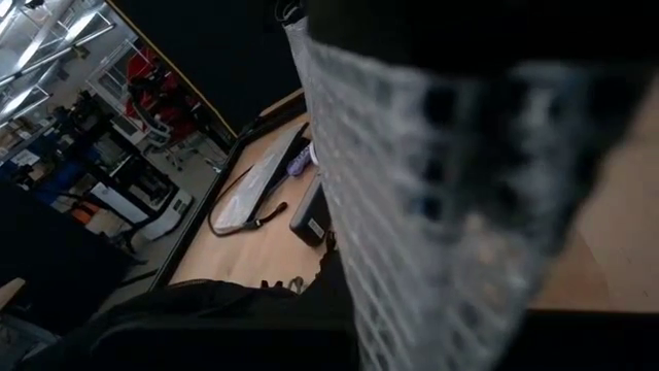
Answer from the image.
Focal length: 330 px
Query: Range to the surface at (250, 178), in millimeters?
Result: around 618 millimeters
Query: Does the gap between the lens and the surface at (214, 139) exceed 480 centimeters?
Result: no
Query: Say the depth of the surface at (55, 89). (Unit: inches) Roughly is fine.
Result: around 163 inches
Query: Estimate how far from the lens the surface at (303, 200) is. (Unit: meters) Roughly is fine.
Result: around 0.39 meters
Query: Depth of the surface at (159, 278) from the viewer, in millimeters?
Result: around 552 millimeters
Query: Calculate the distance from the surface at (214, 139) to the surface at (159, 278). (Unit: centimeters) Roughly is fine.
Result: around 288 centimeters
